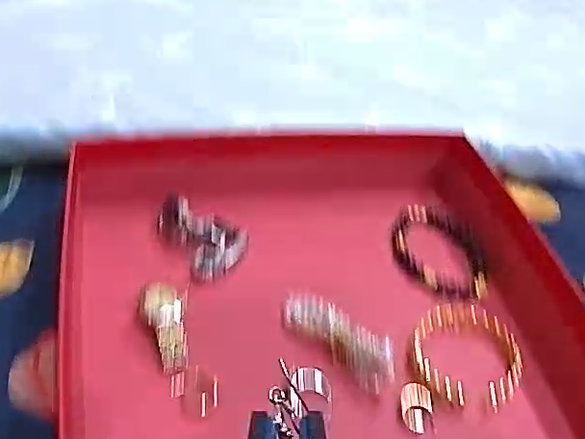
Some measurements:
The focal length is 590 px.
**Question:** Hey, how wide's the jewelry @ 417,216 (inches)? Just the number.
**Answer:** 2.6

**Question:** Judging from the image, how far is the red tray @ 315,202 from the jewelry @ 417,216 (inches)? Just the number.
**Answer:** 2.5

